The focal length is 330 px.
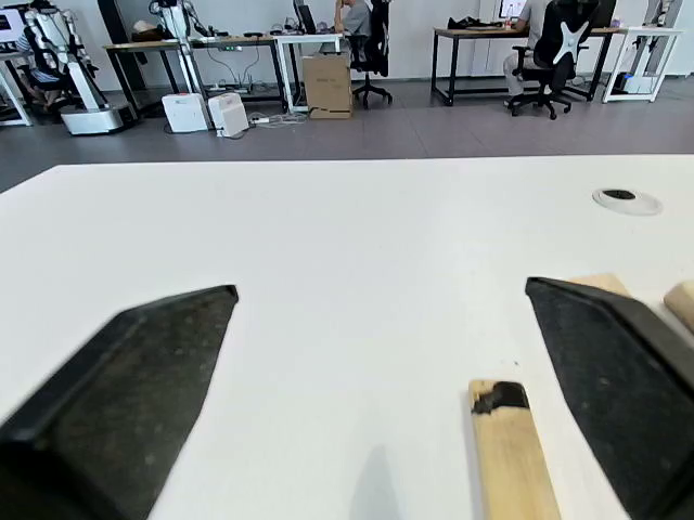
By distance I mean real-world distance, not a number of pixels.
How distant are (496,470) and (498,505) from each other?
0.041ft

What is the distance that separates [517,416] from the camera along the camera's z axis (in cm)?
15.2

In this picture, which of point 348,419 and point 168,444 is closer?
point 168,444

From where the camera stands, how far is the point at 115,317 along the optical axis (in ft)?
0.211

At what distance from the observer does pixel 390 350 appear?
0.686 feet

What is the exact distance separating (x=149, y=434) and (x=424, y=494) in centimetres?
13.0

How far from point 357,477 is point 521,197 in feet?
1.117

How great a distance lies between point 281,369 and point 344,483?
74 millimetres

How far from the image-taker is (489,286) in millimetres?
259

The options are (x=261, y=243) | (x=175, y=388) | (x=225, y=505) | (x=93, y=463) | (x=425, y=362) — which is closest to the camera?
(x=93, y=463)

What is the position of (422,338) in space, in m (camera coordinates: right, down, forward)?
(0.041, 0.040, 0.216)

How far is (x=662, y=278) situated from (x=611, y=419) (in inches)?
10.78

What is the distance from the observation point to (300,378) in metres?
0.194

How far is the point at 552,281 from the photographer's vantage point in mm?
87

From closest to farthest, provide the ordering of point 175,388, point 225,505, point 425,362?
point 175,388
point 225,505
point 425,362

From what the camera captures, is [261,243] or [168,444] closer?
[168,444]

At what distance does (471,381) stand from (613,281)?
157mm

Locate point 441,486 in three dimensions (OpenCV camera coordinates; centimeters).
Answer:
(3.7, 9.5, 14.9)

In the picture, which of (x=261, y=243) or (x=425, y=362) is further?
(x=261, y=243)

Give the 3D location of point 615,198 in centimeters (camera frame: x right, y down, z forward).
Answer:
(28.0, -8.7, 36.1)

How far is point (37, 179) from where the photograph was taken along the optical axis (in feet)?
1.479

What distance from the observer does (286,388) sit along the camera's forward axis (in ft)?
0.620

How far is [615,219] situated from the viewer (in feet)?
1.098
